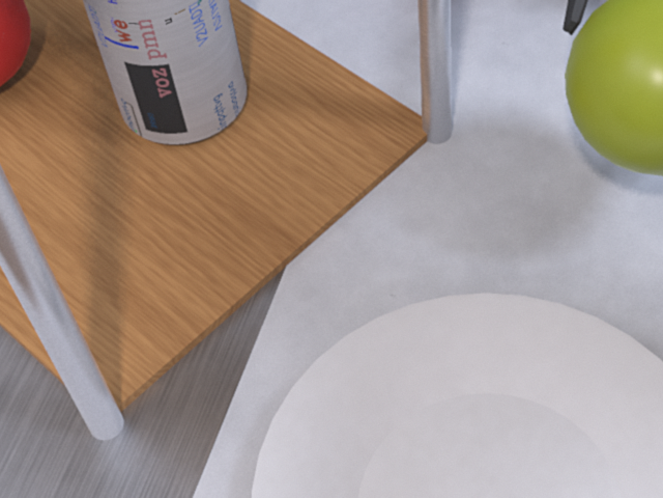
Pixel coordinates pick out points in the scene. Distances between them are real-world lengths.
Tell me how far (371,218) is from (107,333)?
135 millimetres

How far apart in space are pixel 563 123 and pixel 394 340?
16.0 cm

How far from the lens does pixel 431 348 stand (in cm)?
51.3

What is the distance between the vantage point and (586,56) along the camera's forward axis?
47.4 centimetres

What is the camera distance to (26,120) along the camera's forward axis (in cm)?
62.3

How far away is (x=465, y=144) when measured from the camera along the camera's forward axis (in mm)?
595

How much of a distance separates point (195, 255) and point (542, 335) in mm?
166

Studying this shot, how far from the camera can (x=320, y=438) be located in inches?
19.41

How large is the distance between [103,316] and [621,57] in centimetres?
25.5

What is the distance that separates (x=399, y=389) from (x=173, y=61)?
7.18 inches

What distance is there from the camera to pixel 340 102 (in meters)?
0.612

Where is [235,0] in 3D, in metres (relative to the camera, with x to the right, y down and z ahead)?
(-0.053, -0.137, 0.663)

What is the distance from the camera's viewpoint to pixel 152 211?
0.581m

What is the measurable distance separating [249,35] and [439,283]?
0.617 ft

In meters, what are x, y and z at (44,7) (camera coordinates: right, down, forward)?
(-0.160, -0.134, 0.673)

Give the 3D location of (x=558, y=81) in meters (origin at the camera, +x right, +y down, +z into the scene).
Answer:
(0.117, -0.086, 0.615)

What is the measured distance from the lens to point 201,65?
56.1cm

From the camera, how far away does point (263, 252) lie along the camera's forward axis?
1.838 feet
